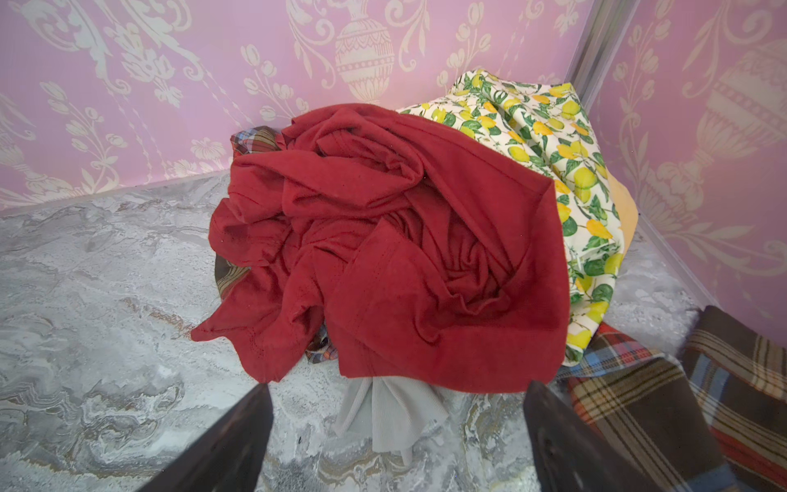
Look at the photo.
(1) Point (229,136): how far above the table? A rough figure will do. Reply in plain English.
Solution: It's 4 cm up.
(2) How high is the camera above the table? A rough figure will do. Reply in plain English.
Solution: It's 27 cm up.
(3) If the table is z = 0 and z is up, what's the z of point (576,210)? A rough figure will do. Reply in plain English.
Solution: It's 6 cm up.
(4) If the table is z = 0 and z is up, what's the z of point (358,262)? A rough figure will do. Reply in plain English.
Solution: Its height is 9 cm.
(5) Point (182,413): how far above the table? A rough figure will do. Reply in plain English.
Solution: Its height is 0 cm.
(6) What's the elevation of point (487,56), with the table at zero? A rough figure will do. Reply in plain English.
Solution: It's 8 cm up.
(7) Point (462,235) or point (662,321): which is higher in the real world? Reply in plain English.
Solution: Point (462,235) is higher.
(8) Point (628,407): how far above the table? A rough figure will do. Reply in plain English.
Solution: Its height is 4 cm.
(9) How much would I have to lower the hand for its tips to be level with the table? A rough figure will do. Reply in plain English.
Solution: The drop is 17 cm.
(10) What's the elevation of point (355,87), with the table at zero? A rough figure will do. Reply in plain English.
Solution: It's 8 cm up.
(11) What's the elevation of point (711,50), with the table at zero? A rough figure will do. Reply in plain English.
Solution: Its height is 12 cm.
